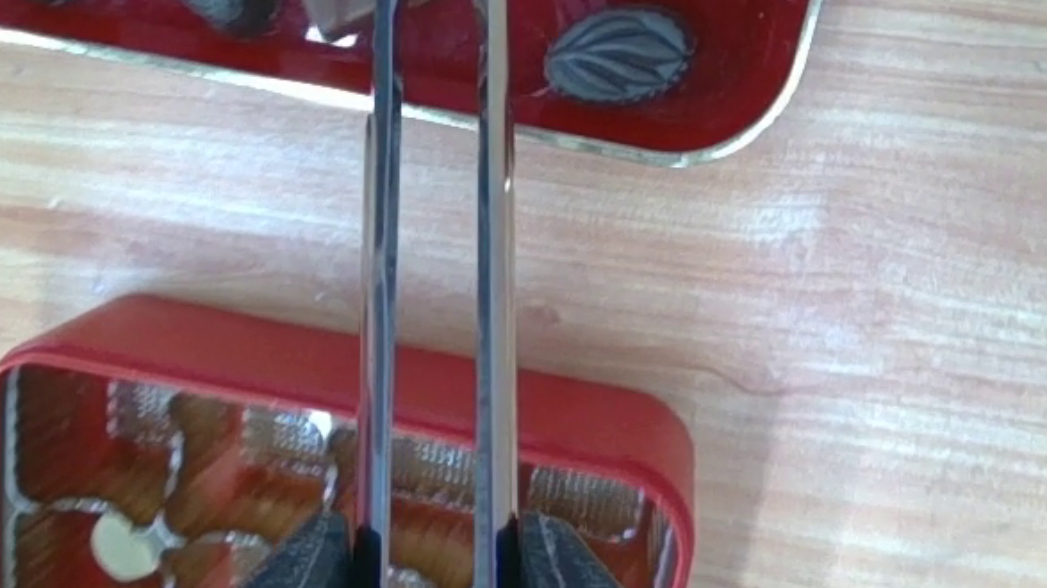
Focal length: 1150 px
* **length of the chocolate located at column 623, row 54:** 1.3 inches
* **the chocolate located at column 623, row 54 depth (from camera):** 10.7 inches
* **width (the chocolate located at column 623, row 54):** 0.9 inches
